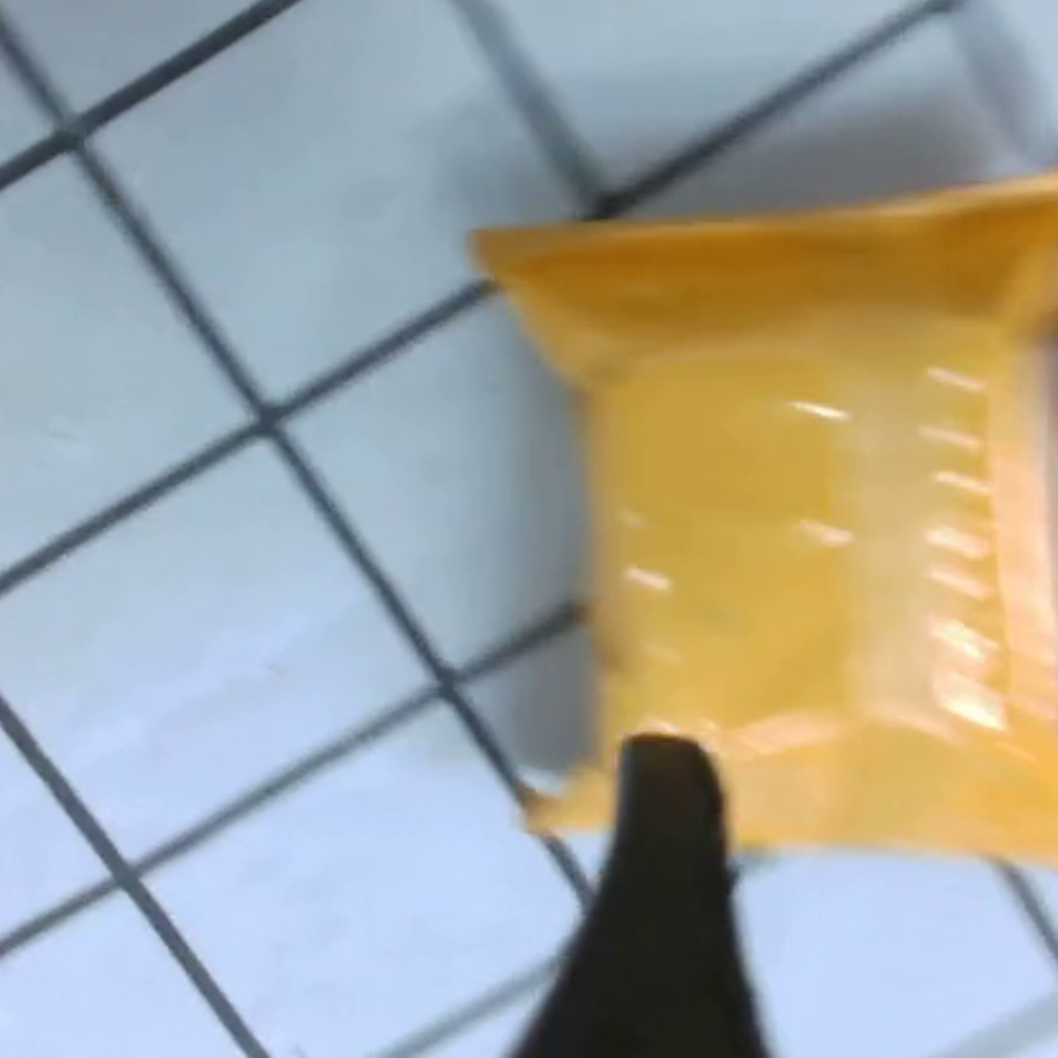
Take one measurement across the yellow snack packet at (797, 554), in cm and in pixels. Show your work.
True size: about 7.2 cm
Endpoints: (797, 212), (797, 845)
Size in the image = 845 - 212 = 633 px
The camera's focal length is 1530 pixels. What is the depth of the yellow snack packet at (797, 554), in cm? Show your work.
Distance = focal length * true size / size in the image = 1530 * 7.2 / 633 = 17.4 cm
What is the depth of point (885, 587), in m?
0.170
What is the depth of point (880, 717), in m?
0.174
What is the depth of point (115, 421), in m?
0.191
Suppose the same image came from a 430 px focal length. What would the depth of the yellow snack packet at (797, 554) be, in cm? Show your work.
Distance = focal length * true size / size in the image = 430 * 7.2 / 633 = 4.9 cm
